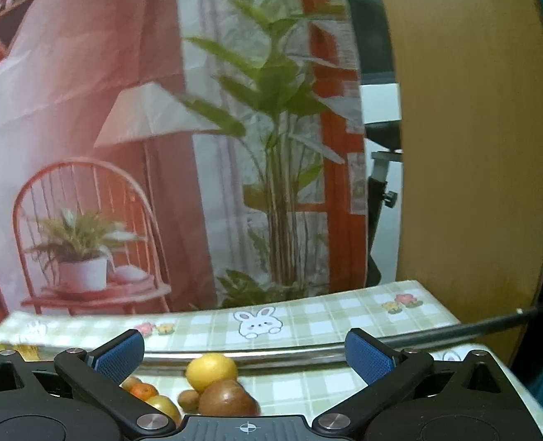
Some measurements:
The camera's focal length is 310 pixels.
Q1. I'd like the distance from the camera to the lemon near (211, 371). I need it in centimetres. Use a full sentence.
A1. The lemon near (211, 371) has a depth from the camera of 31.3 centimetres.

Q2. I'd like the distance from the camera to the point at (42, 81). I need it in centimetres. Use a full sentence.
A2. The point at (42, 81) has a depth from the camera of 52.0 centimetres.

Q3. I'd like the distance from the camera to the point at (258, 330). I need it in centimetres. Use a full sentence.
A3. The point at (258, 330) has a depth from the camera of 46.1 centimetres.

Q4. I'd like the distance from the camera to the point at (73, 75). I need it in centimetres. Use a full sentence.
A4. The point at (73, 75) has a depth from the camera of 53.5 centimetres.

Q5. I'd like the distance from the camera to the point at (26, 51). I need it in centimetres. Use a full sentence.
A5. The point at (26, 51) has a depth from the camera of 48.6 centimetres.

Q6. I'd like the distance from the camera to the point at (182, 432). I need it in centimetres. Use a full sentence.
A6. The point at (182, 432) has a depth from the camera of 4.9 centimetres.

